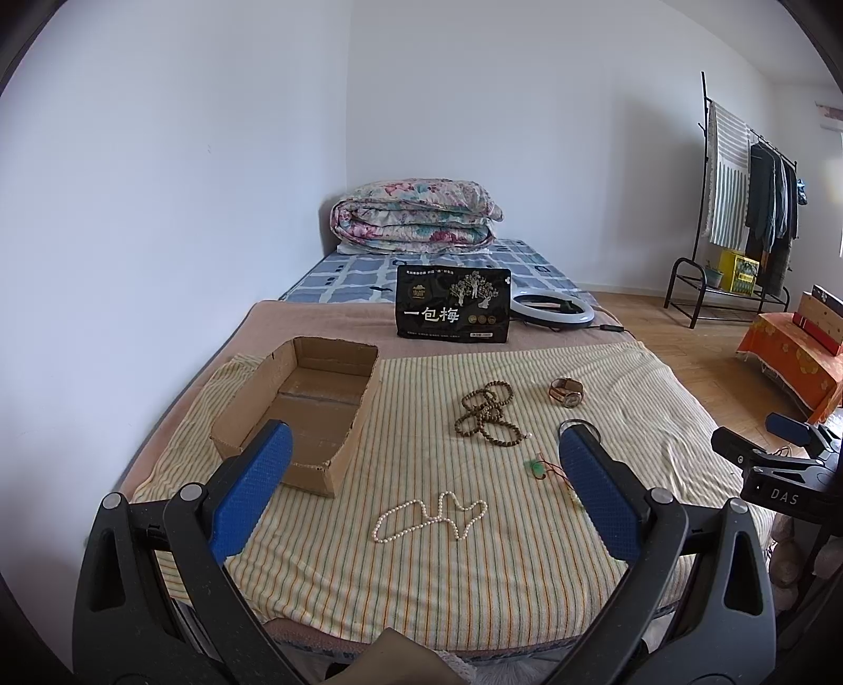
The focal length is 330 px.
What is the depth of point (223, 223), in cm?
60.1
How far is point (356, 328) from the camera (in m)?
0.72
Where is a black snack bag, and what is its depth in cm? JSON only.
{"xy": [446, 303], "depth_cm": 66.3}
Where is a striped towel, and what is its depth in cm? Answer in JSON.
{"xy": [531, 574], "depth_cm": 24.6}
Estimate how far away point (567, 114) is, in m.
1.47
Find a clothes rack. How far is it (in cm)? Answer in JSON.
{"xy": [698, 281], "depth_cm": 155.6}
